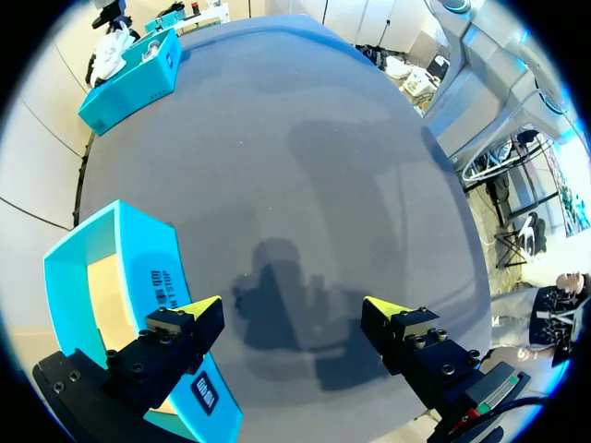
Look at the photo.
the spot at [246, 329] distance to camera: 263 millimeters
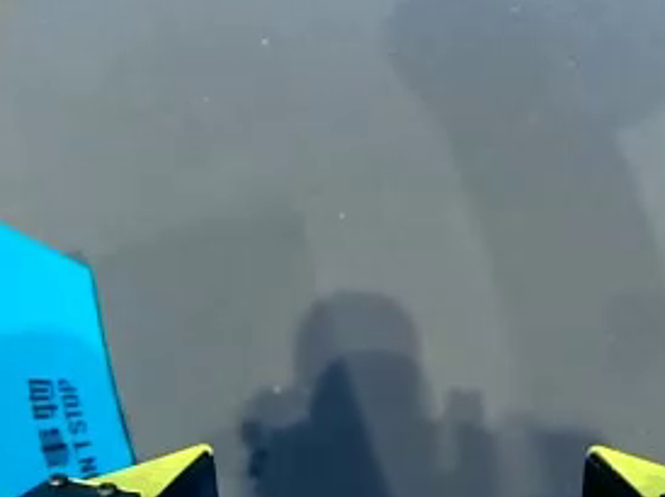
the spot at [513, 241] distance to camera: 301 millimeters
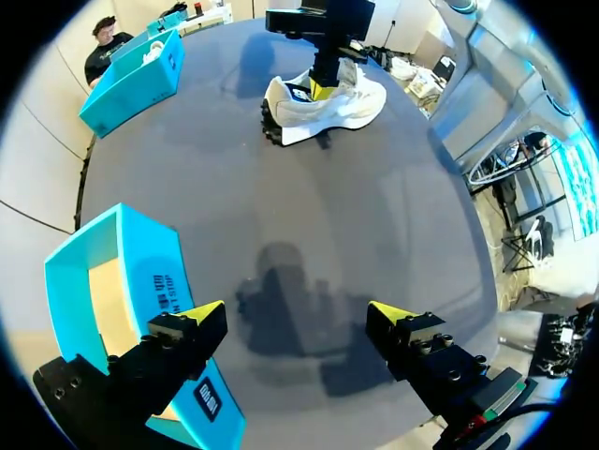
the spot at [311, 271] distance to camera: 292 millimeters
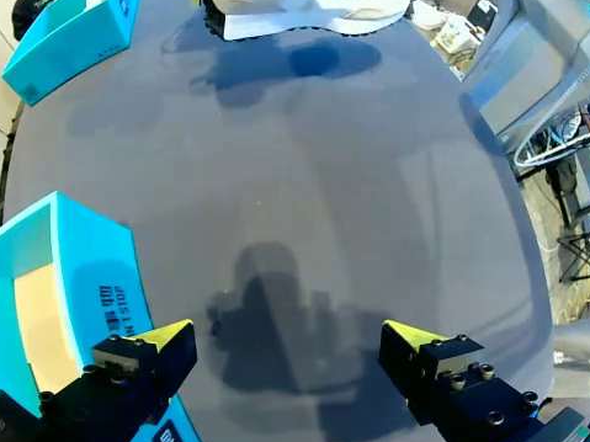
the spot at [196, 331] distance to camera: 264 millimeters
